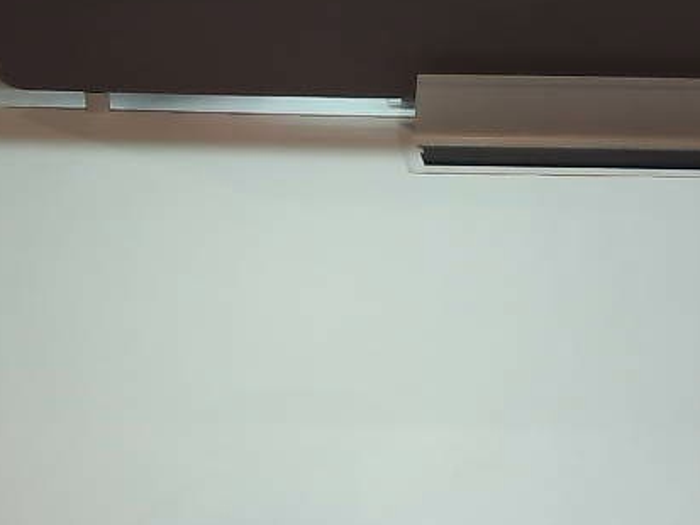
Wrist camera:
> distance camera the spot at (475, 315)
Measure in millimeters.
Approx. 457 mm.
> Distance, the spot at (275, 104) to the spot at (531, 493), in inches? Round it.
Approx. 22 in.
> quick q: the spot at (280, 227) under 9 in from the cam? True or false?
False.
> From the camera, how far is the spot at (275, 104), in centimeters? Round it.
Approx. 81 cm.
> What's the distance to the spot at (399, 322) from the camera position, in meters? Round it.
Approx. 0.45 m.
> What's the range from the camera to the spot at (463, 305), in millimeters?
Approx. 466 mm.
